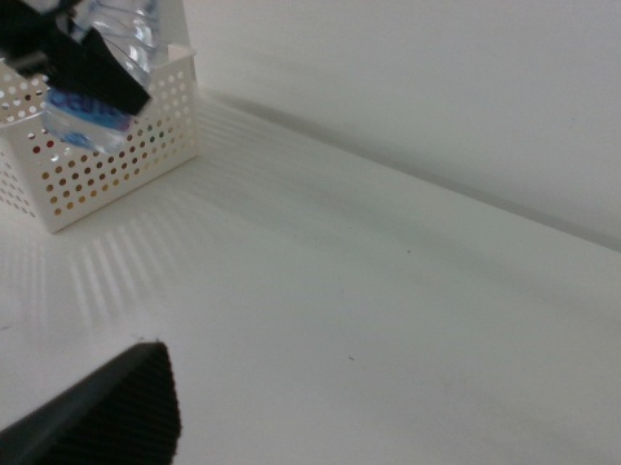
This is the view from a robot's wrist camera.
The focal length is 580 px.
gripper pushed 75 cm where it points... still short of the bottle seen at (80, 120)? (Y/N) N
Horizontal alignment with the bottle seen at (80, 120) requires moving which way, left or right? left
